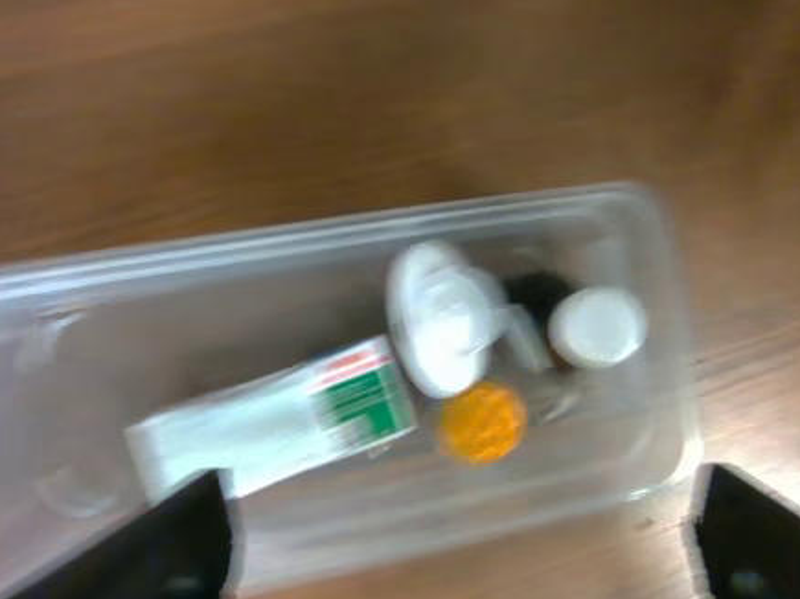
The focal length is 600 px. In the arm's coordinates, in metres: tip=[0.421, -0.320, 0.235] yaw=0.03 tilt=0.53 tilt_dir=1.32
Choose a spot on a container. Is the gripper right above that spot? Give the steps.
Container: pixel (37, 351)
Spot straight below the gripper: (400, 371)
Error right in the image ≈ -0.186 m
Error up in the image ≈ 0.010 m
Image right, in the arm's axes = (cos(yaw), sin(yaw)) = (cos(0.03), sin(0.03)) = (1.000, 0.030)
Image up, in the arm's axes = (-sin(yaw), cos(yaw)) = (-0.030, 1.000)
Move = error right · image right + error up · image up = -0.186 · (1.000, 0.030) + 0.010 · (-0.030, 1.000) = (-0.186, 0.004) m
Target = tip + move = (0.421, -0.320) + (-0.186, 0.004) = (0.235, -0.316) m
Length of the move = √((-0.186)² + 0.004²) = 0.186 m
Lined up (within 0.02 m)? 0.186 ≥ 0.02, so no
